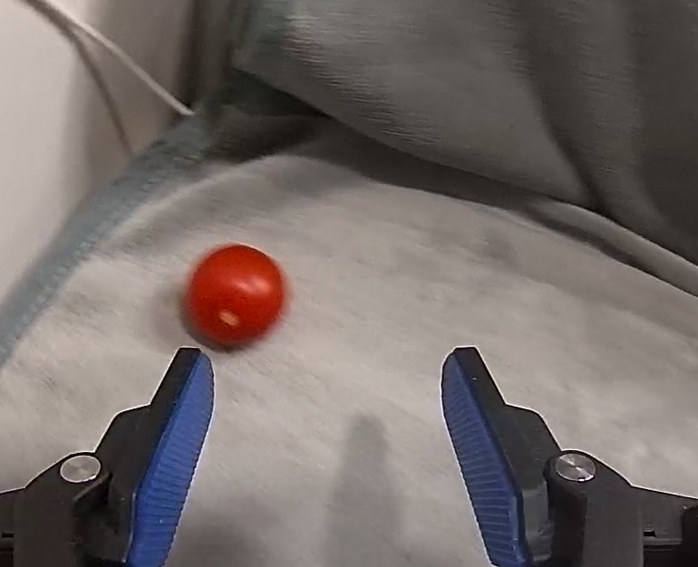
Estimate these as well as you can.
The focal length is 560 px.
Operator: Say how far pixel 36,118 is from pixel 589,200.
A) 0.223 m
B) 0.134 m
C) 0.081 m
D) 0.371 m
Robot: A
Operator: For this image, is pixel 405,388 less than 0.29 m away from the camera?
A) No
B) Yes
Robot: B
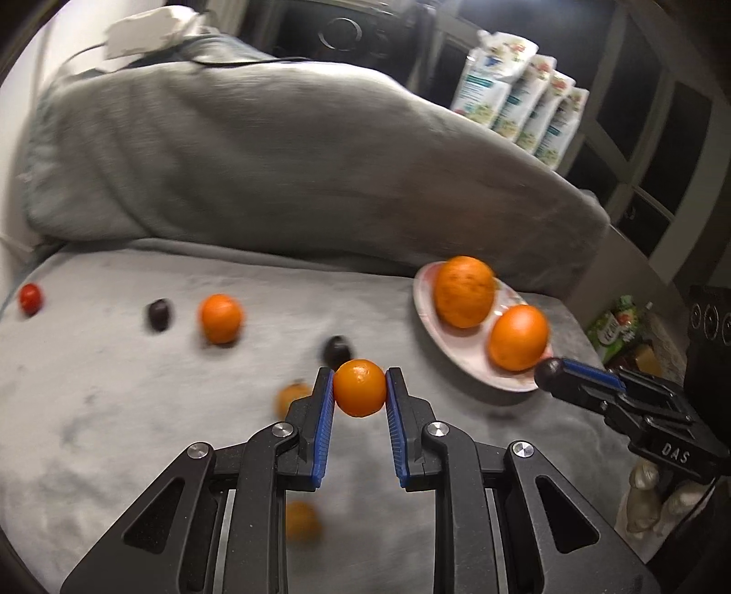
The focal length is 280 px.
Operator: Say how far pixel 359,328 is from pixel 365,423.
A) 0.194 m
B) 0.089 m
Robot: B
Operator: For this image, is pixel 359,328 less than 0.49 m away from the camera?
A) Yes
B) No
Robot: A
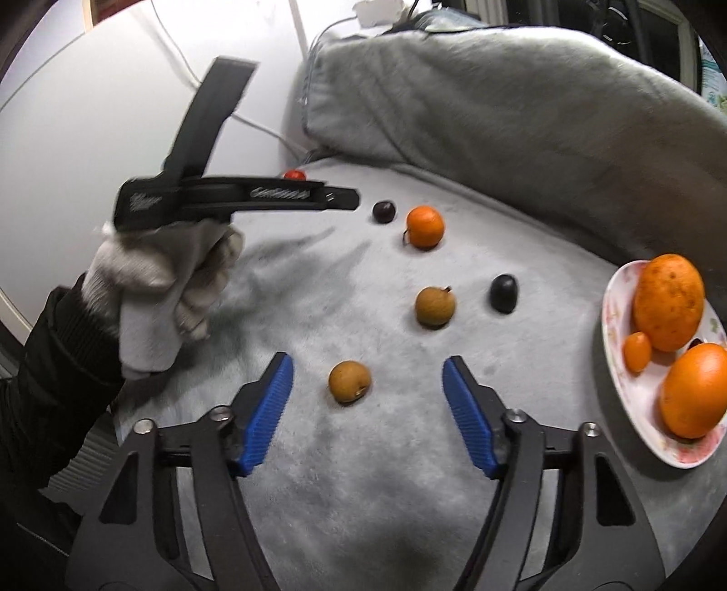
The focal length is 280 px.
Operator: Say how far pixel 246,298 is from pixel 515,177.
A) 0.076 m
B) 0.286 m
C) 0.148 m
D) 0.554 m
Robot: B
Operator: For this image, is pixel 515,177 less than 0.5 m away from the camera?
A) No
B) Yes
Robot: B
